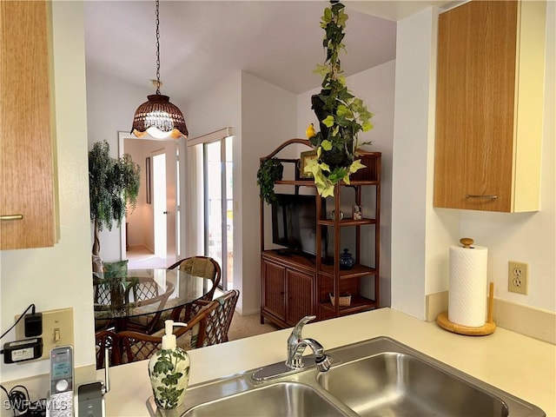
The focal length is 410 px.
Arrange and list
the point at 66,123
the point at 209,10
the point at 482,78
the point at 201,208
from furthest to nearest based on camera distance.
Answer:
1. the point at 201,208
2. the point at 209,10
3. the point at 482,78
4. the point at 66,123

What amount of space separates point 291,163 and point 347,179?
132 inches

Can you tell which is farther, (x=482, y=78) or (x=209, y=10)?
(x=209, y=10)

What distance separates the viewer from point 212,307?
2305 mm

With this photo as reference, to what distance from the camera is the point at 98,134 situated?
5574 mm

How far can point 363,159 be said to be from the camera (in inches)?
129

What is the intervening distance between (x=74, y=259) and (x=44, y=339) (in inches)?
7.9

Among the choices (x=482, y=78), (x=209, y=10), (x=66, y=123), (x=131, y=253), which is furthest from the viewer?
(x=131, y=253)

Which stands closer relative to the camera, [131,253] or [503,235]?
[503,235]

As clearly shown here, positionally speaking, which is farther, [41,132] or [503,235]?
[503,235]

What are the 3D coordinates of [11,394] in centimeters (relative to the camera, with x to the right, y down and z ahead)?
(-62, 43, 95)

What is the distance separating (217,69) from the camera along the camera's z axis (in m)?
4.37

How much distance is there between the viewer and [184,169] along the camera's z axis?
6.17 m

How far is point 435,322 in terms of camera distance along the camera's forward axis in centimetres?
164

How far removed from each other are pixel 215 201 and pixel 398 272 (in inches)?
155

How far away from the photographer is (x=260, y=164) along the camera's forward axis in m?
4.34

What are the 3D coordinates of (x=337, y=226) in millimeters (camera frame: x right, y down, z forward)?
(459, 137, 3176)

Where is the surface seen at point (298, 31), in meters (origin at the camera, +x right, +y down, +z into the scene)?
(0.16, -1.38, 3.22)

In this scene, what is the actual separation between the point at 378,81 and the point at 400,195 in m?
2.03

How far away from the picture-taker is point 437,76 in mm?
1596

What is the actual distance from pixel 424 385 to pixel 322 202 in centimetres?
229

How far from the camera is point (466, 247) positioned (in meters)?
1.53

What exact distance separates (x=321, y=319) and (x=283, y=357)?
7.00 feet
